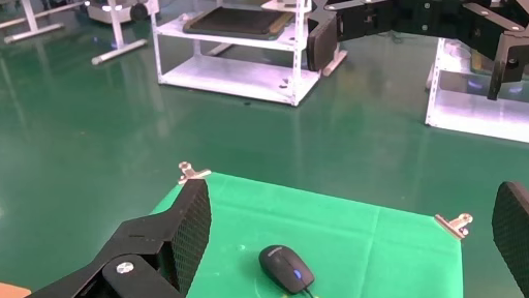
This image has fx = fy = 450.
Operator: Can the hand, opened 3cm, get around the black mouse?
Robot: no
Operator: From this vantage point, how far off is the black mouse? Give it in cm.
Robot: ~71.2cm
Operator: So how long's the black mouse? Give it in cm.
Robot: ~9.2cm
